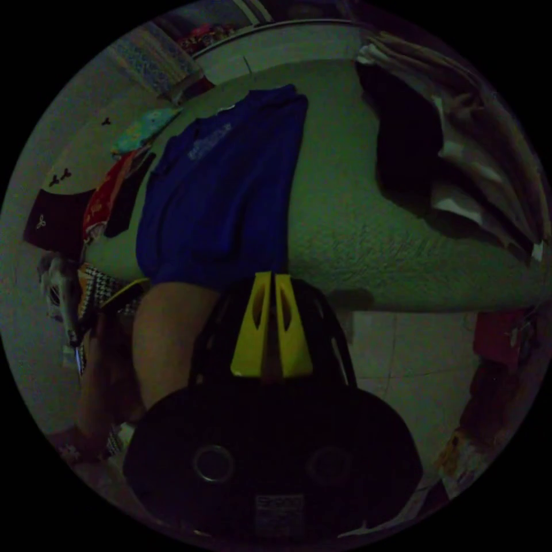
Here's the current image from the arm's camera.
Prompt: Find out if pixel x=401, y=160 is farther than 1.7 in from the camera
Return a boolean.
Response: True

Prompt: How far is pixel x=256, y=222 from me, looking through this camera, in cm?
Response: Depth: 19.4 cm.

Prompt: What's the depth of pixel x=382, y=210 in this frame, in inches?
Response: The depth is 5.6 in.

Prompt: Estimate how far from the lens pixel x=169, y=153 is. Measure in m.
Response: Estimated at 0.336 m.

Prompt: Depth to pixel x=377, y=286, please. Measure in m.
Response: 0.160 m.

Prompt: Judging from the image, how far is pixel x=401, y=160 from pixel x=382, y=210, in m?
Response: Around 0.058 m.

